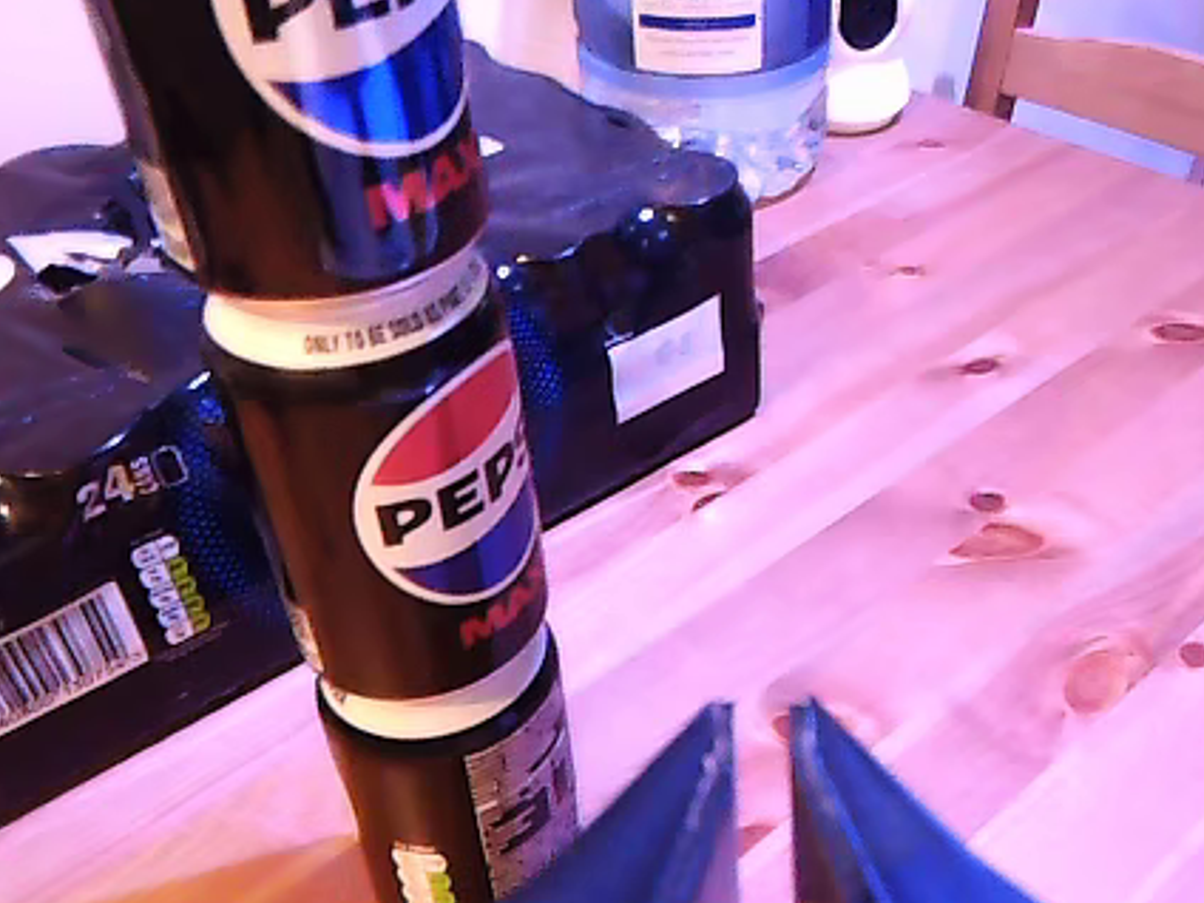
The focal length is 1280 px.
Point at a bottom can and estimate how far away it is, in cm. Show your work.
Location: (461, 793)
Opposite edges: (355, 820), (573, 767)
Size in pixels = √((573 - 355)² + (820 - 767)²) = 224 px
True size ≈ 6.1 cm
Depth = focal length × true size / size in pixels = 1280 × 6.1 / 224 = 34.9 cm
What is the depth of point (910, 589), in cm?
51.6
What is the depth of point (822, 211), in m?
0.777
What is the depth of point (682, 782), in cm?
11.1
